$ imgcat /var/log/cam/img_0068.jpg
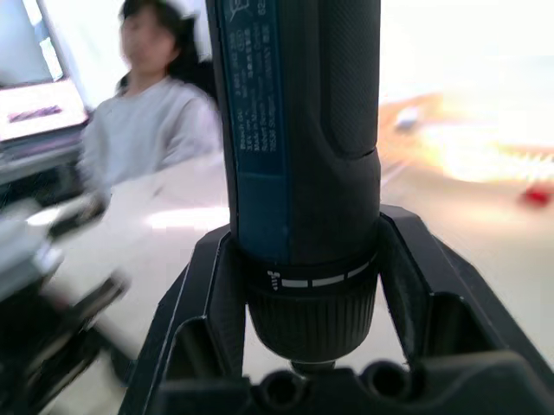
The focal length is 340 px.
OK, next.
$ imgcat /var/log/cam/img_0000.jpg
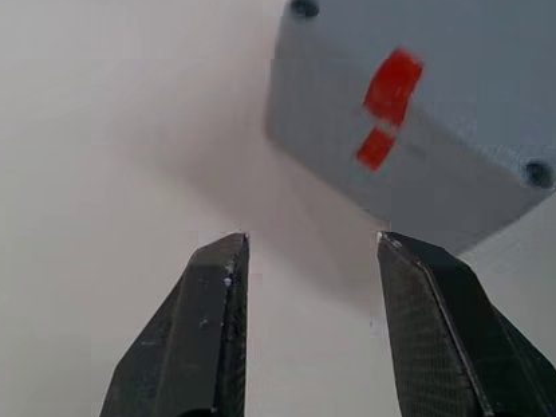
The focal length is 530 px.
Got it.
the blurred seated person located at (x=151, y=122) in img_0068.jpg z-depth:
36.5 inches
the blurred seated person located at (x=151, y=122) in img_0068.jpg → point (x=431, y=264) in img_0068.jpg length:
38.4 inches
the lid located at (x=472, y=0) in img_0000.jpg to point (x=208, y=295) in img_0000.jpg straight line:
4.4 inches
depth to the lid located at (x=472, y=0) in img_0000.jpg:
5.5 inches
